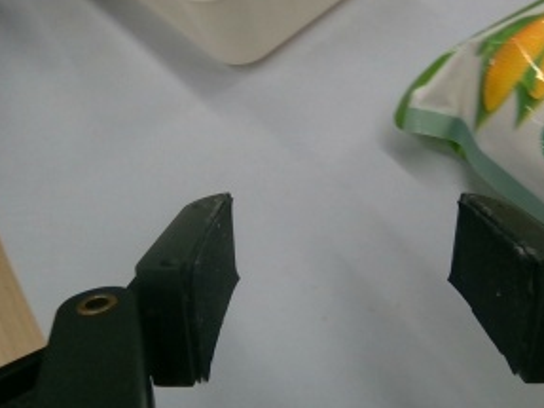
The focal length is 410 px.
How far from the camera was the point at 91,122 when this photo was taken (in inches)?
9.69

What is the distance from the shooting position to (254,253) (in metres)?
0.178

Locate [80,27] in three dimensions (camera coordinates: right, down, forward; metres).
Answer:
(-0.129, -0.120, 0.299)

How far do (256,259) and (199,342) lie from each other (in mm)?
102

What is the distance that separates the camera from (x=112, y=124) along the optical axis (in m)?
0.241

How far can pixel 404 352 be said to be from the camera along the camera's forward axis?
142 mm

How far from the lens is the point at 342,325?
6.01 inches

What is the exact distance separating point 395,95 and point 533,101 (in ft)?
0.251

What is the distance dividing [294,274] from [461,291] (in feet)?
0.277

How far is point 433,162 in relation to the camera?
0.180 metres

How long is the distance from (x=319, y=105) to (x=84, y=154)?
0.421ft

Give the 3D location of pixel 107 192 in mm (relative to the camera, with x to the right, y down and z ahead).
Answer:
(-81, -6, 216)

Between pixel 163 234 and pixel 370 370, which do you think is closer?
pixel 163 234

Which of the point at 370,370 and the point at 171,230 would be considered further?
the point at 370,370

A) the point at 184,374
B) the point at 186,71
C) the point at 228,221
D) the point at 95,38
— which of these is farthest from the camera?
the point at 95,38

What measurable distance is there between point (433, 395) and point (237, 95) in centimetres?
17.3

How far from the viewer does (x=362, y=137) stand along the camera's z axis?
197mm

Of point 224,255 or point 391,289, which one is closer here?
point 224,255

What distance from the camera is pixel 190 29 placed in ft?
0.785

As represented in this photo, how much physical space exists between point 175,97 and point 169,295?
188mm

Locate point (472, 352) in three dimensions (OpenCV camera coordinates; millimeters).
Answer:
(71, 52, 137)

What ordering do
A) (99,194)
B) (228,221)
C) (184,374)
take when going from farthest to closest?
(99,194), (228,221), (184,374)

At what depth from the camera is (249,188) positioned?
0.643 feet
